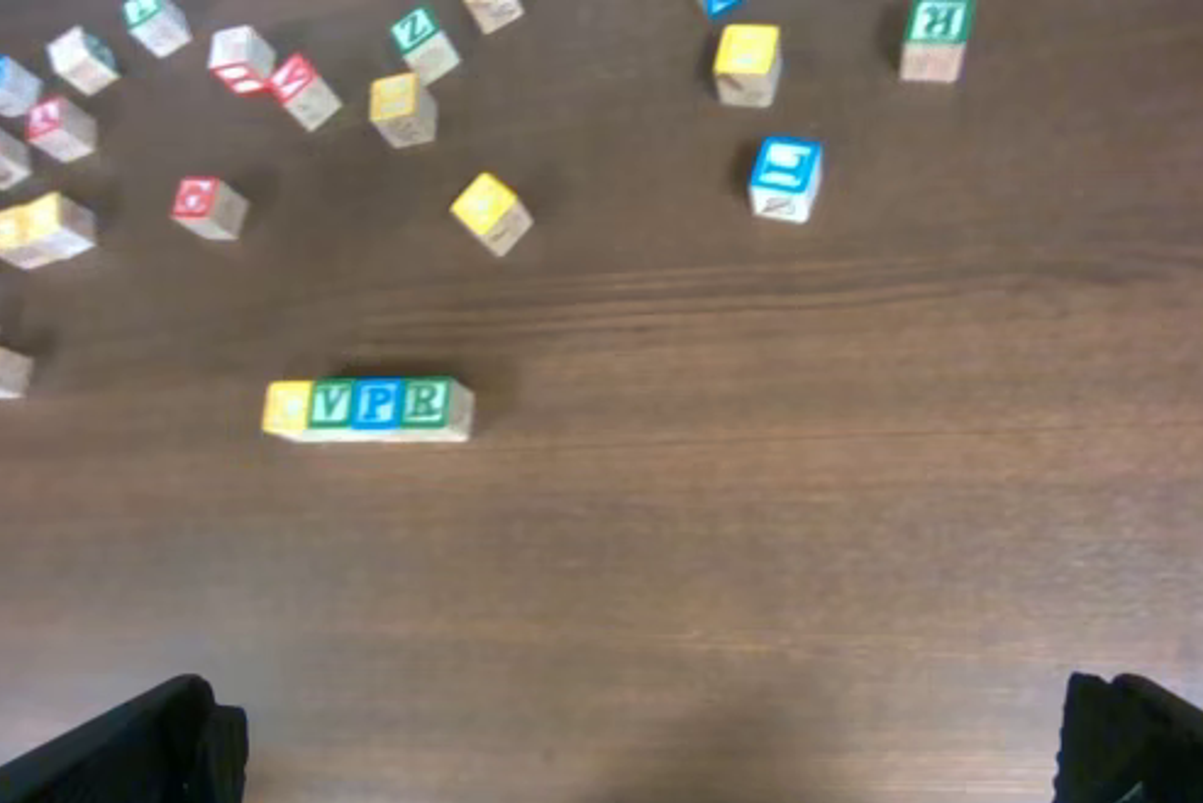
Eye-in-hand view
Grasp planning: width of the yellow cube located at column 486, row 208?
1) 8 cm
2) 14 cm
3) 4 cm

3

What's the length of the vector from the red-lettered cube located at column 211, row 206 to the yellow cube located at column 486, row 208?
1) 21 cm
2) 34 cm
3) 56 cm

1

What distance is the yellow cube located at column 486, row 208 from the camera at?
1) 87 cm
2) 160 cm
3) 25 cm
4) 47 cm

4

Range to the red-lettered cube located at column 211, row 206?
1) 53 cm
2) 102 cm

1

